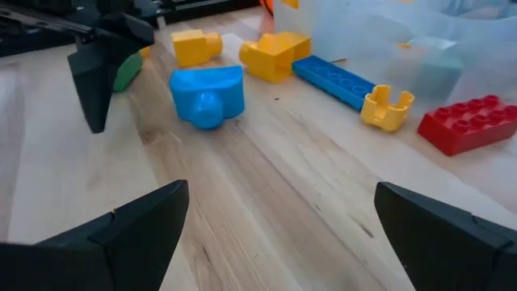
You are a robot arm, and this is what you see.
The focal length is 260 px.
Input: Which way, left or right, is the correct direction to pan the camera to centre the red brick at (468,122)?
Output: Right
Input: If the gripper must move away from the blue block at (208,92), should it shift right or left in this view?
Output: Right
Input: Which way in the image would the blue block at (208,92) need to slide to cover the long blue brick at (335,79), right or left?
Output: Right
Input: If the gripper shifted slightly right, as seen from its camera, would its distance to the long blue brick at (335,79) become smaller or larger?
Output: Smaller
